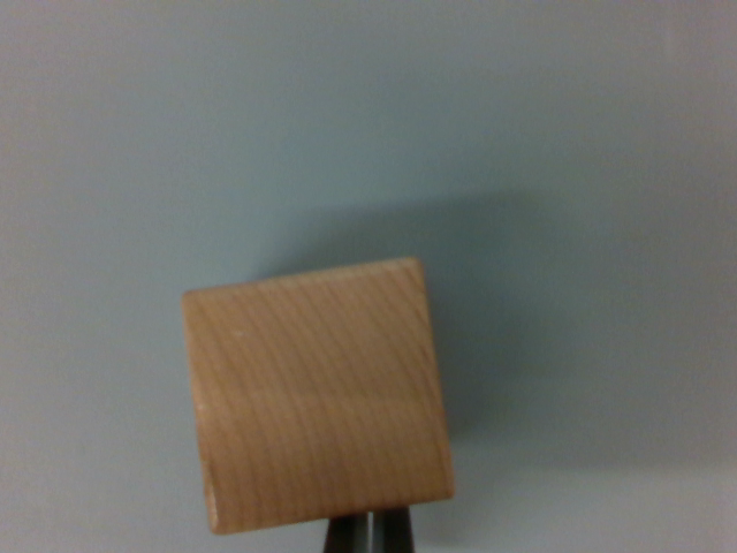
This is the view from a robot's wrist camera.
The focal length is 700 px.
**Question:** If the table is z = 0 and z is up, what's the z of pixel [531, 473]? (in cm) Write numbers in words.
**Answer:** zero centimetres

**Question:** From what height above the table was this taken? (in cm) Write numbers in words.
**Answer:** seventeen centimetres

